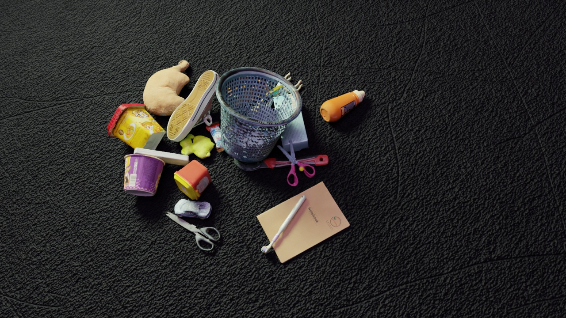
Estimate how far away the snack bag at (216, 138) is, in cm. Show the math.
Edge pixels: (210, 124), (223, 150)
True size: about 8.5 cm
Size in the image = sqrt((223 - 210)^2 + (150 - 124)^2) = 29 px
Focal length: about 410 px
Depth = focal length * true size / size in the image = 410 * 8.5 / 29 = 120.2 cm
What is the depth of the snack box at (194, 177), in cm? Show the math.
Edge pixels: (176, 171), (202, 192)
True size: about 9.4 cm
Size in the image = sqrt((202 - 176)^2 + (192 - 171)^2) = 33 px
Depth = focal length * true size / size in the image = 410 * 9.4 / 33 = 116.8 cm
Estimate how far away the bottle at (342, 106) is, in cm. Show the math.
Edge pixels: (321, 115), (365, 93)
True size: about 14.7 cm
Size in the image = sqrt((365 - 321)^2 + (115 - 93)^2) = 49 px
Depth = focal length * true size / size in the image = 410 * 14.7 / 49 = 123.0 cm
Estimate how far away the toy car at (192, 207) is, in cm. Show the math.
Edge pixels: (174, 207), (211, 210)
True size: about 10.3 cm
Size in the image = sqrt((211 - 174)^2 + (210 - 207)^2) = 37 px
Depth = focal length * true size / size in the image = 410 * 10.3 / 37 = 114.1 cm
